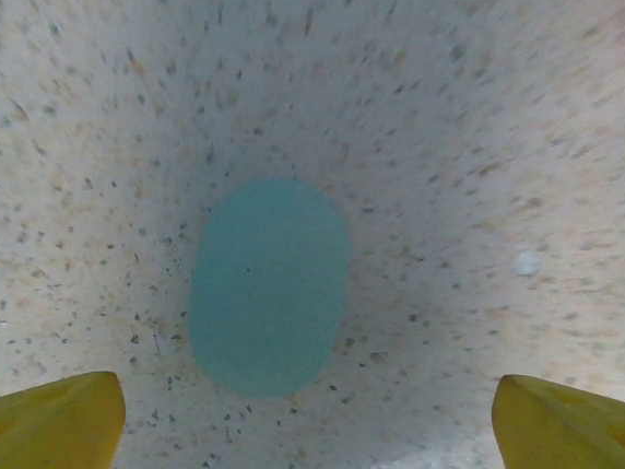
Between the teal case at pixel (269, 286) and the spot at pixel (36, 176), the lens is nearest to the teal case at pixel (269, 286).
Going straight from the spot at pixel (11, 253) to the teal case at pixel (269, 286) covers 89 millimetres.
Relative to the camera, the spot at pixel (496, 422) sits at a depth of 93 millimetres.
The Euclidean distance from the spot at pixel (36, 176) to the spot at pixel (350, 317) measures 111 millimetres.
From where the picture was taken, the spot at pixel (612, 328) is about 139 millimetres away.
The estimated distance from the spot at pixel (531, 266) to the spot at pixel (496, 422) is 63 millimetres.
From the viewpoint of this photo, the spot at pixel (11, 253) is 133 millimetres away.
Measured point to point, the spot at pixel (121, 56) and the spot at pixel (612, 328) are 182 millimetres apart.
